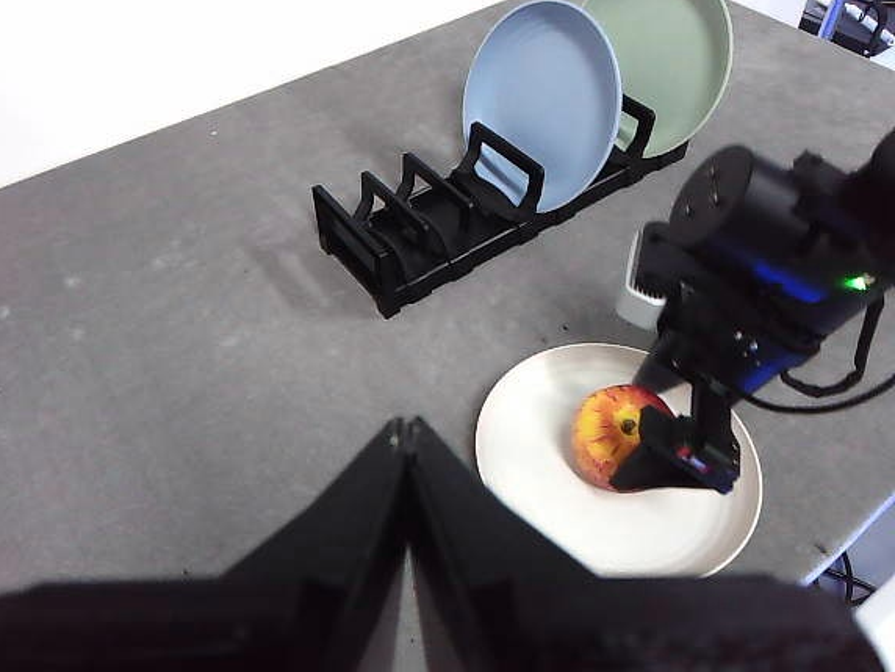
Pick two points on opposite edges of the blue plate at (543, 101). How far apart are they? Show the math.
True size ≈ 13.4 cm
Opposite edges: (509, 139), (605, 38)
Apparent size = √((605 - 509)² + (139 - 38)²) = 139 px
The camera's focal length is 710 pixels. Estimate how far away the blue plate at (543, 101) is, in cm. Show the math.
Depth = focal length × true size / apparent size = 710 × 13.4 / 139 = 68.4 cm
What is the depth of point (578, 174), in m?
0.66
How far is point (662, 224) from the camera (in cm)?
42.6
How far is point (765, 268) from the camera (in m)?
0.36
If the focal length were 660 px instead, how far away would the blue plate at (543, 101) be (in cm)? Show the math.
Depth = focal length × true size / apparent size = 660 × 13.4 / 139 = 63.6 cm
